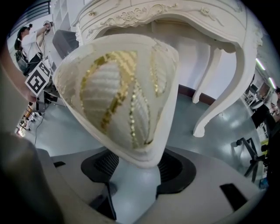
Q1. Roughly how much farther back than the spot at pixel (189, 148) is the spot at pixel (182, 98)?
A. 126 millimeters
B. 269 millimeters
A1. B.

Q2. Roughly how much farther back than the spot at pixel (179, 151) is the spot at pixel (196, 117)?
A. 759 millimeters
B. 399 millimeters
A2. B.

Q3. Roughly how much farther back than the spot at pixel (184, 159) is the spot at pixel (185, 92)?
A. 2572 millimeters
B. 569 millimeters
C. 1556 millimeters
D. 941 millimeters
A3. B.

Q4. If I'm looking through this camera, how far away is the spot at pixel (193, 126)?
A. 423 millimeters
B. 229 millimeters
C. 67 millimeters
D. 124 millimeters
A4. A.

